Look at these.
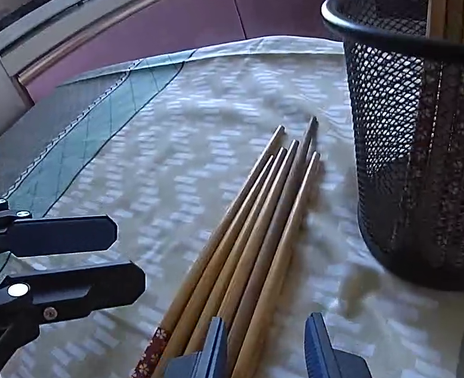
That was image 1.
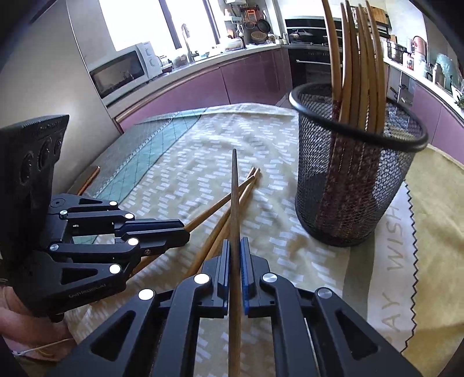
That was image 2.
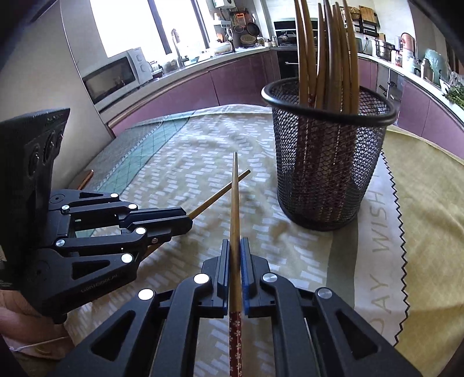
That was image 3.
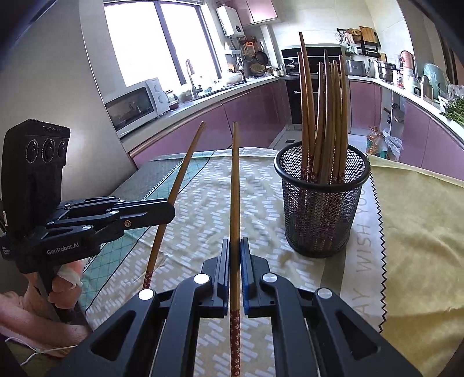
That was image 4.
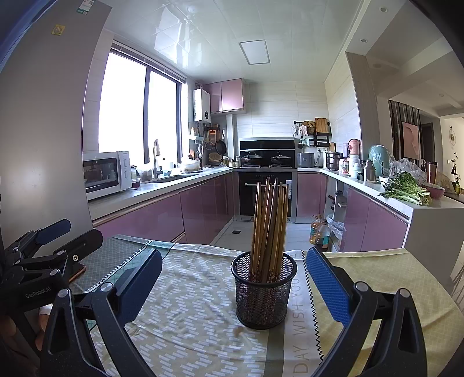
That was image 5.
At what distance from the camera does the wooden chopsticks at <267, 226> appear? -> about 26.8 centimetres
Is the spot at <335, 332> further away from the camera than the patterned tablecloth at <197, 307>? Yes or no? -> no
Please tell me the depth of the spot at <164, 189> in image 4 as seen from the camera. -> about 37.0 centimetres
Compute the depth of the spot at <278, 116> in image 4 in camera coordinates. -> about 201.3 centimetres
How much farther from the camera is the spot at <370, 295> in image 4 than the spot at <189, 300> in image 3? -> 5.1 centimetres
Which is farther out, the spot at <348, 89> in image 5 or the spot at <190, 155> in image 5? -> the spot at <190, 155> in image 5
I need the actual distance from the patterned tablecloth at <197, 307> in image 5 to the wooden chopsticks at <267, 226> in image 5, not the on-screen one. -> about 18.4 centimetres
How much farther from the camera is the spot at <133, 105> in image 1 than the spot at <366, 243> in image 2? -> 22.7 centimetres
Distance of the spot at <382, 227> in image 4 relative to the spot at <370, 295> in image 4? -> about 9.2 centimetres
